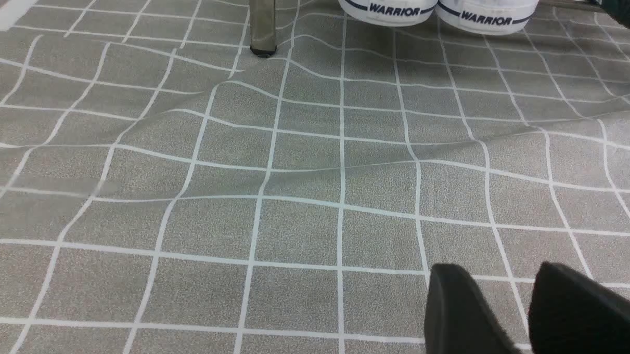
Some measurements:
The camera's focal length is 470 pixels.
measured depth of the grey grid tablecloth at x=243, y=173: 30 centimeters
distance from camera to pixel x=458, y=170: 31 centimeters
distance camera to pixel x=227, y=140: 32 centimeters
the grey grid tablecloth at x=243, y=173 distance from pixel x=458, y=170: 14 centimeters
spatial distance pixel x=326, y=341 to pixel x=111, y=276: 11 centimeters
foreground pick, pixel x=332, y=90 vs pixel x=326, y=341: pixel x=326, y=341
